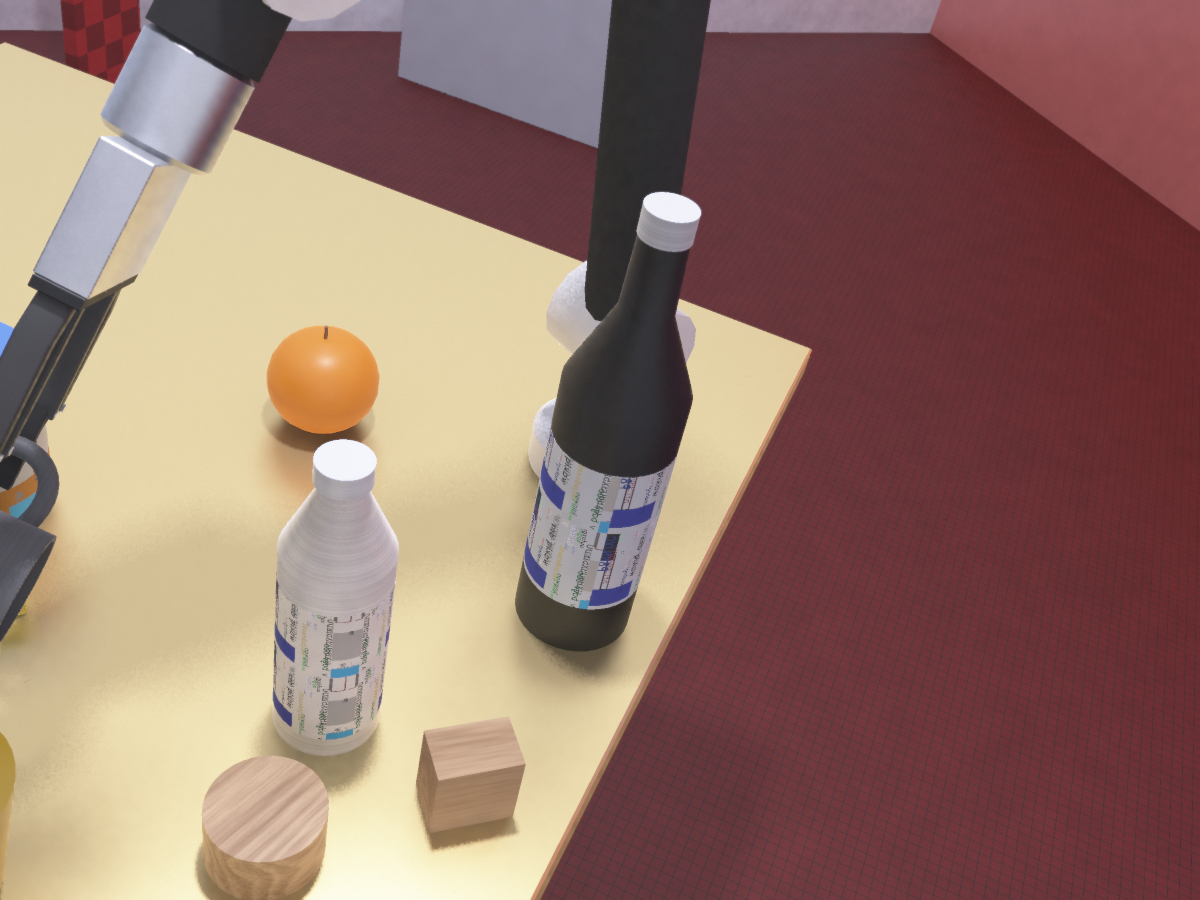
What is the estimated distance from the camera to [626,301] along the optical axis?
662 millimetres

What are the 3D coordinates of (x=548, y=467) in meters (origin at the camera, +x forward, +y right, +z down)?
(0.731, -0.030, 0.010)

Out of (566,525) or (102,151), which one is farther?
(566,525)

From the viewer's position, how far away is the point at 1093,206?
3409mm

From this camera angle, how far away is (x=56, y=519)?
801 mm

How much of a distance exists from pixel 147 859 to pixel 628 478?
0.32m

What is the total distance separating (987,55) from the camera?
401.8 centimetres

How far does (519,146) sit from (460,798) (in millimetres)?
2563

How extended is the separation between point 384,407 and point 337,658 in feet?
1.07

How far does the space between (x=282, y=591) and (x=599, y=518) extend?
18.6cm

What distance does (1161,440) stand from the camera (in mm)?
2586

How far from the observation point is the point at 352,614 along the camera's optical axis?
63.3cm

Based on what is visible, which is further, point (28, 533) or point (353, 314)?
point (353, 314)

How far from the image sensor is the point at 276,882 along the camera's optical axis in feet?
2.05

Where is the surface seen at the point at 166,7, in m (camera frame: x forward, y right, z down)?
(0.537, -0.186, -0.190)

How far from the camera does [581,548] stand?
740 millimetres

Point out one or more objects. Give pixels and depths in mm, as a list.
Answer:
- bottle (612, 447): 689 mm
- block (469, 773): 655 mm

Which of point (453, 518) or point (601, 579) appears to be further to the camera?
point (453, 518)
